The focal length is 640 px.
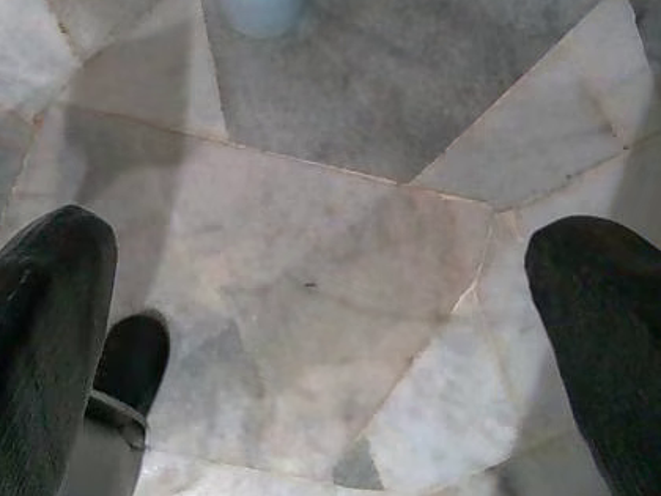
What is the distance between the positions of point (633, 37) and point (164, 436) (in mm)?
658

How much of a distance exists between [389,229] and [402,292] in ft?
0.217

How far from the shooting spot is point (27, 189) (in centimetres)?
59.5

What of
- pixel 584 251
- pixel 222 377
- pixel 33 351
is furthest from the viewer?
pixel 222 377

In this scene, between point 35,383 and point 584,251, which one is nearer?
point 35,383

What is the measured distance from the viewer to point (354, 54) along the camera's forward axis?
65.7 centimetres

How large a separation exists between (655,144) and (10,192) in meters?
0.683

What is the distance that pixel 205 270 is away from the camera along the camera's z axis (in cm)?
63.2

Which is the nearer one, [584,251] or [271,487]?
[584,251]

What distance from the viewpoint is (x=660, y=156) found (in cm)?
72.8

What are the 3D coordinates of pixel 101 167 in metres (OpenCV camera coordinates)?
(-0.227, -0.078, 0.609)

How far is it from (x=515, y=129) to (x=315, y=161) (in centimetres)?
22.1

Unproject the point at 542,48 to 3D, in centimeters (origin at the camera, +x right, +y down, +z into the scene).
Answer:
(22.8, -21.7, 70.0)

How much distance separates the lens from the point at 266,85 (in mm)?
639

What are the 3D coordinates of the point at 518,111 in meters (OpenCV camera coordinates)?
(0.200, -0.147, 0.696)

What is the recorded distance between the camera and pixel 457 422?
690mm

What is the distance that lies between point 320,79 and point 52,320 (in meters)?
0.607

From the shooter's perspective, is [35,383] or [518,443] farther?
[518,443]

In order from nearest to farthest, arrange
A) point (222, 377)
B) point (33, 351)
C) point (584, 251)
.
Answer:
1. point (33, 351)
2. point (584, 251)
3. point (222, 377)

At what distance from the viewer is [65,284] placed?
2.97 inches

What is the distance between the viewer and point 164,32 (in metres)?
0.616

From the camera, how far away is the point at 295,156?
647 millimetres

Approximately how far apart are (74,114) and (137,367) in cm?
25.4
